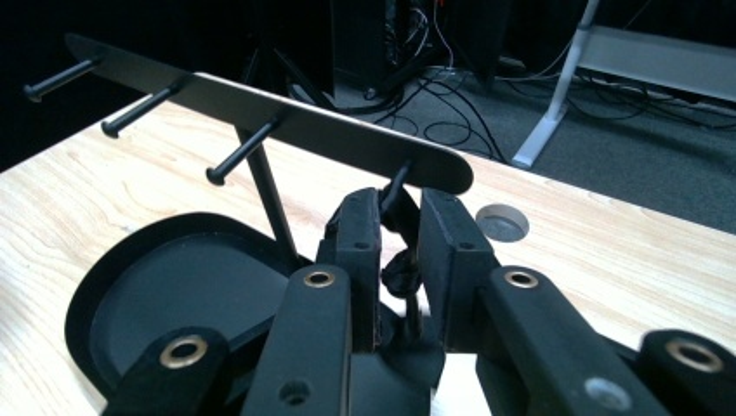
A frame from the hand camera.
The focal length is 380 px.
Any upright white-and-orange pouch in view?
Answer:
No.
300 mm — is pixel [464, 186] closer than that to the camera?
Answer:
Yes.
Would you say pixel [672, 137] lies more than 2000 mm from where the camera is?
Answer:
No.
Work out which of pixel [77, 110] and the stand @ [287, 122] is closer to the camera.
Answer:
The stand @ [287, 122].
